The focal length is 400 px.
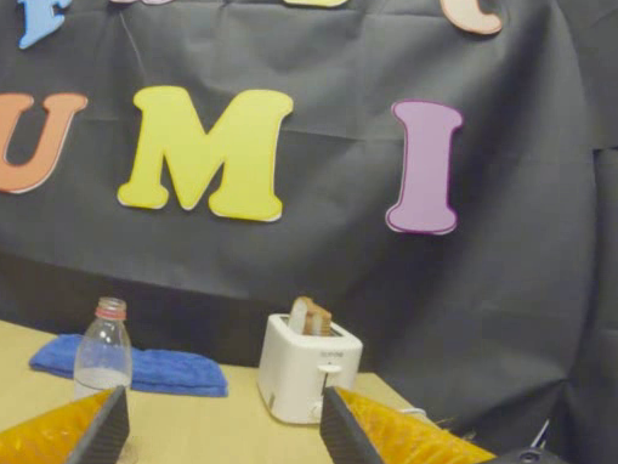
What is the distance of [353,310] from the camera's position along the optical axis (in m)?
0.786

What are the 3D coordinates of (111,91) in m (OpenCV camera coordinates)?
(-0.467, -0.391, 0.797)

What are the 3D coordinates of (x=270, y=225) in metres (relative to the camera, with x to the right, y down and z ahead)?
(-0.077, -0.015, 0.772)

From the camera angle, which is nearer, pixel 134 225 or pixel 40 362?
pixel 40 362

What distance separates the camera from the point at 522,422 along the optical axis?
64.7 centimetres

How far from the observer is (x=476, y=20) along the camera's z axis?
30.41 inches

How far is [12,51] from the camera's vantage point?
791 millimetres

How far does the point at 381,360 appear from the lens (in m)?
0.804

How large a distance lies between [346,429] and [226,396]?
594mm

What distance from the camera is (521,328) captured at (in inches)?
27.34

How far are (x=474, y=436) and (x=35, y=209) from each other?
116.6cm

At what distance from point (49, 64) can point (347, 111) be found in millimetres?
817

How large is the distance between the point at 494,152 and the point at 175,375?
0.796 metres

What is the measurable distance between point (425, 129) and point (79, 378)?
0.734 meters

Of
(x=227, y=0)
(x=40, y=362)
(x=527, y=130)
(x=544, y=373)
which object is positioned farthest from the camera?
(x=227, y=0)

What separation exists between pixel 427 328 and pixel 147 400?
561mm

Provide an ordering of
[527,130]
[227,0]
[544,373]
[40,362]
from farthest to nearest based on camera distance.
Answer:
1. [227,0]
2. [527,130]
3. [544,373]
4. [40,362]

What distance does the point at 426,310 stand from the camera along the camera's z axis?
0.768 metres

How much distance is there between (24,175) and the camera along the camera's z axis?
747mm

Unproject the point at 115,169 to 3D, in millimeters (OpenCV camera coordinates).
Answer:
(-425, -159, 778)

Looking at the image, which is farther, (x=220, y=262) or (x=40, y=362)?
(x=220, y=262)

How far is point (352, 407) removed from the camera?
13.0 centimetres

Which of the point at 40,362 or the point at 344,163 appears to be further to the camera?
the point at 344,163
